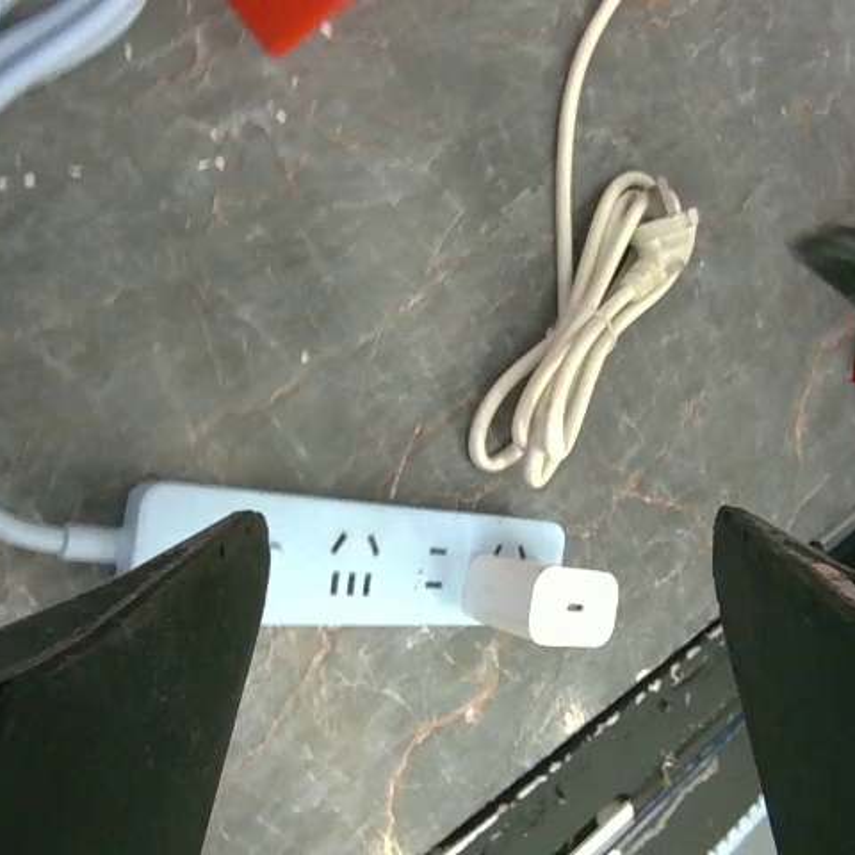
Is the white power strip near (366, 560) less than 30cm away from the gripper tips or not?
yes
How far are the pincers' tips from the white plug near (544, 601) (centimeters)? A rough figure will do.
13
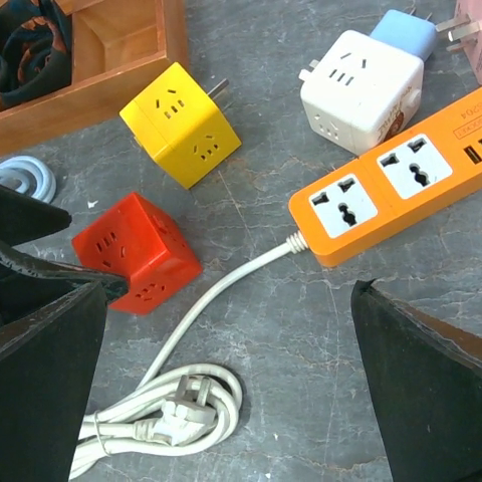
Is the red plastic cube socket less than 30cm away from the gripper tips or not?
yes
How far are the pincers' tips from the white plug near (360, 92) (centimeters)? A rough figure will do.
18
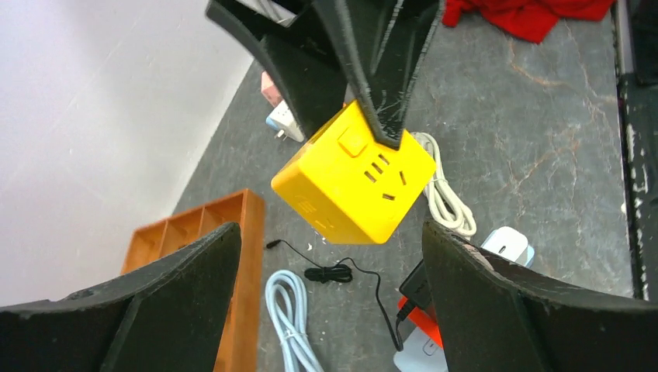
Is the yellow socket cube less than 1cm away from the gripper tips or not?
no
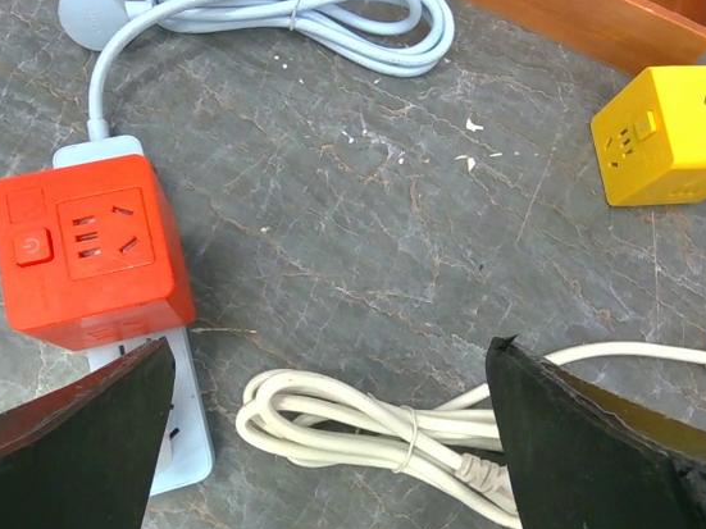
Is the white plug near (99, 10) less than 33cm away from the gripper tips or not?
yes
